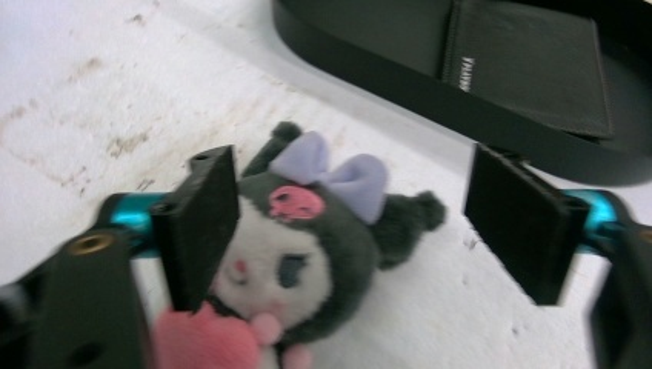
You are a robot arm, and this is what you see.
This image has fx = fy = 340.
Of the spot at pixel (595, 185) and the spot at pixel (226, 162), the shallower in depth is the spot at pixel (226, 162).
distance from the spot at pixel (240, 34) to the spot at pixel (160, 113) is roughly 8 centimetres
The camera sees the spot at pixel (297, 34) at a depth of 21 centimetres.
